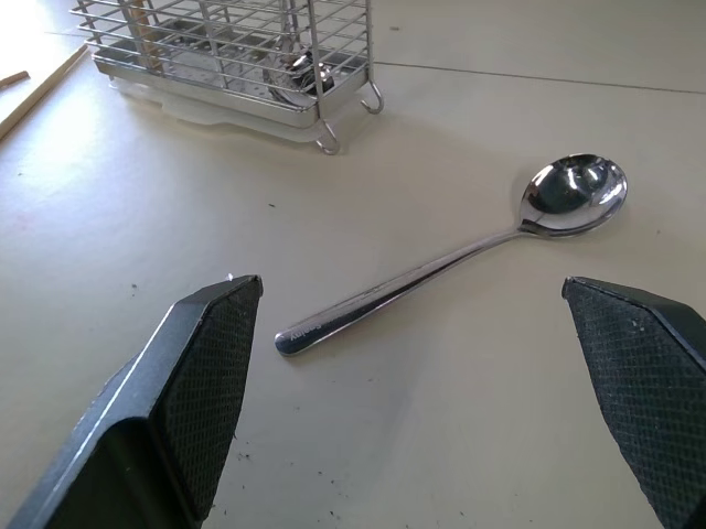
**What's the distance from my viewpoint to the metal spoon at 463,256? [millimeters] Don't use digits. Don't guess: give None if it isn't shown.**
one hundred eighty-nine millimetres

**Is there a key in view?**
no

